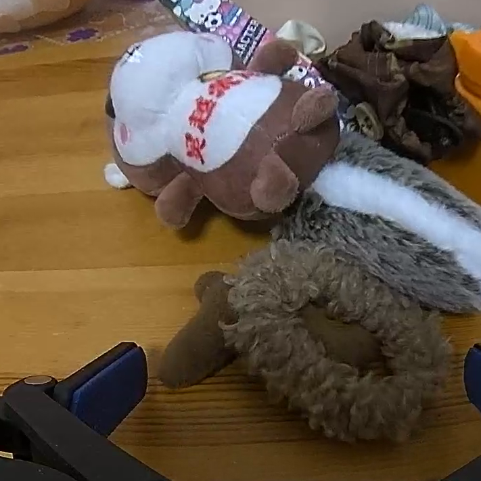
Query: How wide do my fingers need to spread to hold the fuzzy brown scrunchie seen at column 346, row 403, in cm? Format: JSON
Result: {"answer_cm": 7.1}
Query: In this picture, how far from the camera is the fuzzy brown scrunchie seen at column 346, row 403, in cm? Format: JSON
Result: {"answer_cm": 14.0}
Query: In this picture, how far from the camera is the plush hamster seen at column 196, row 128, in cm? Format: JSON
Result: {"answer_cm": 17.2}
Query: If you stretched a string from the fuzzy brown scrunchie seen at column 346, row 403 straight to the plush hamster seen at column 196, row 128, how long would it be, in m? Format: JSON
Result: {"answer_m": 0.104}
